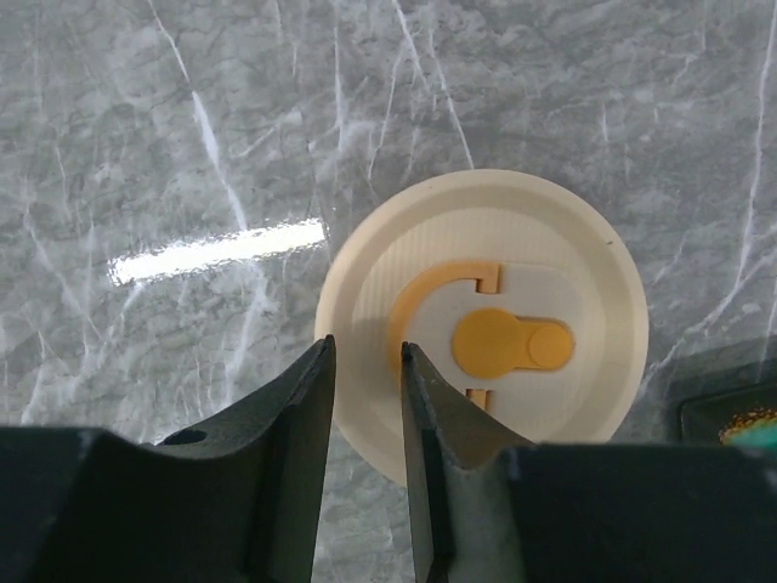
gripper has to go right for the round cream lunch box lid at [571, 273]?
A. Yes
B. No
A
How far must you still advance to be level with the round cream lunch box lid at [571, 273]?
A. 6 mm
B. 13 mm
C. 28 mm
C
